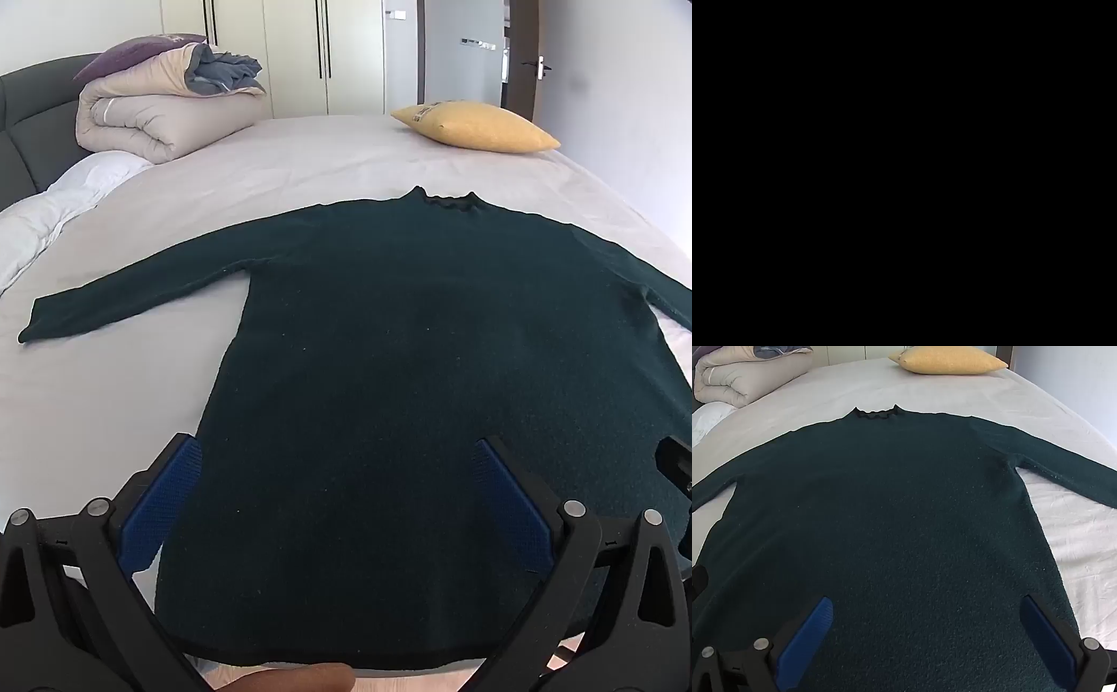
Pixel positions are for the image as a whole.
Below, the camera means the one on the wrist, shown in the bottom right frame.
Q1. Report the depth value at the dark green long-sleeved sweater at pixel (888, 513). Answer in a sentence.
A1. It's 24.6 centimeters away.

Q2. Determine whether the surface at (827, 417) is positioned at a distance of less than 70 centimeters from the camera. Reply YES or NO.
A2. YES.

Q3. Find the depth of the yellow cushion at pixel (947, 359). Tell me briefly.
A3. Somewhere near 67.6 centimeters.

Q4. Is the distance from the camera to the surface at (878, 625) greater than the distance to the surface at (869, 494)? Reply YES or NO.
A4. NO.

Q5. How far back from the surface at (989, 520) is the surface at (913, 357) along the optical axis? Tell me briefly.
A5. Around 42.6 centimeters, I think.

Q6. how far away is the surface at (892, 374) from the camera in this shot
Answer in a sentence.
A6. It's about 79.7 centimeters away.

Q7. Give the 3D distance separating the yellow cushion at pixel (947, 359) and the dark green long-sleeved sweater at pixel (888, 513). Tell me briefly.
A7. Estimated: 74.0 centimeters.

